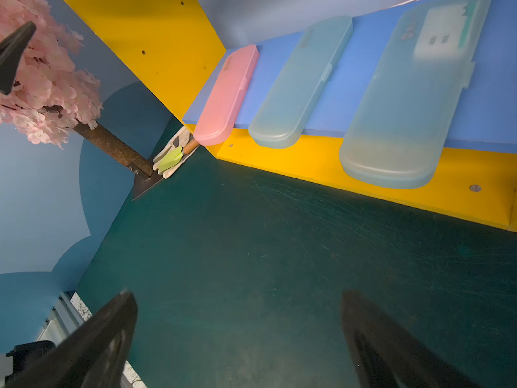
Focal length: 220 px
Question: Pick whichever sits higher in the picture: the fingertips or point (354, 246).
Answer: point (354, 246)

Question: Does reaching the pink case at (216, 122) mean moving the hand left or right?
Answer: left

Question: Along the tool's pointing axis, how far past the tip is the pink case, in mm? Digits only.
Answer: 302

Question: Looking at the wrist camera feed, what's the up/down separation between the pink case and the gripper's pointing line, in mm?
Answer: 10 up

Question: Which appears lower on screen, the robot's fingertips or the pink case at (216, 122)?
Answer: the robot's fingertips

